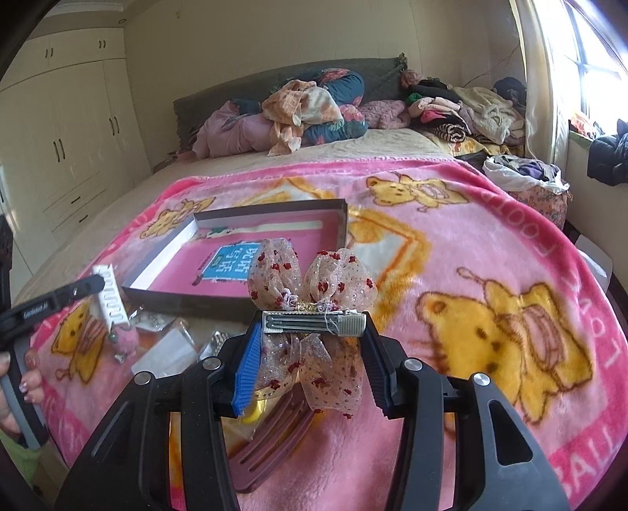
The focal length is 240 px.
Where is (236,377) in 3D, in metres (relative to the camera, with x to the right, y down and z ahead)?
(-0.025, 0.039, 0.069)

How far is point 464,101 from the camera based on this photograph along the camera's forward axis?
116.6 centimetres

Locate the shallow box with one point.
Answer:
[342,220]

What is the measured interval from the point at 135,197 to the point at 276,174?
0.934 m

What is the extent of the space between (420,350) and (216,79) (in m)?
2.635

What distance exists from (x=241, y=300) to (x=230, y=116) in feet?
6.175

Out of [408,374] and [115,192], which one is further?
[115,192]

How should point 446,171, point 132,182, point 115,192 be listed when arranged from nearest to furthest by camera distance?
1. point 446,171
2. point 115,192
3. point 132,182

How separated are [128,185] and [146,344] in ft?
9.195

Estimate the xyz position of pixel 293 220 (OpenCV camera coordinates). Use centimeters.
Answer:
(-3.2, -6.5, 41.2)

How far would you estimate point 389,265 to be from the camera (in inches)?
11.25

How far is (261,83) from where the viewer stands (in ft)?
5.381

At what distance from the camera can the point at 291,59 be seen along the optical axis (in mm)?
1632

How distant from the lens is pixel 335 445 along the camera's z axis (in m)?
0.133

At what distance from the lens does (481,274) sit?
0.243m

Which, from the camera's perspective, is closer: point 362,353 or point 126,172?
point 362,353

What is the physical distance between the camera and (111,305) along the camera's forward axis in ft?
0.606

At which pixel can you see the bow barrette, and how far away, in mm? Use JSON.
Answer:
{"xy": [314, 283], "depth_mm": 129}

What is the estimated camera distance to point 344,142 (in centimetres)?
106.9
